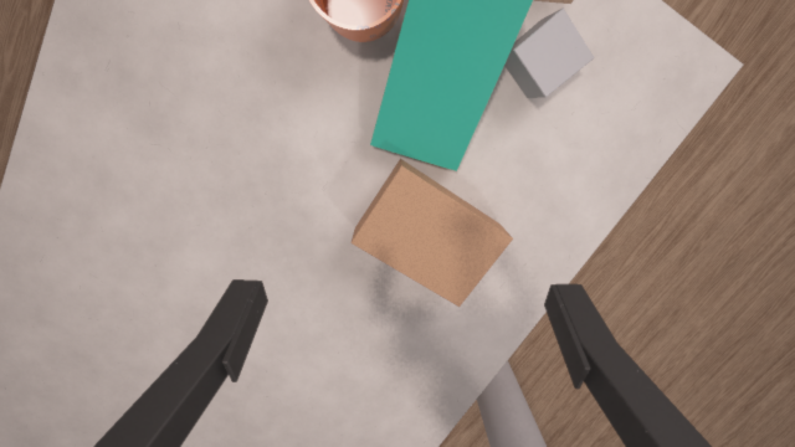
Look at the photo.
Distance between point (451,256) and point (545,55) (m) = 0.226
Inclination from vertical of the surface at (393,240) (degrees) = 90
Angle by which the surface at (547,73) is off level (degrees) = 0
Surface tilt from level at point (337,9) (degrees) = 0
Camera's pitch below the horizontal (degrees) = 72
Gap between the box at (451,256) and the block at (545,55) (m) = 0.136
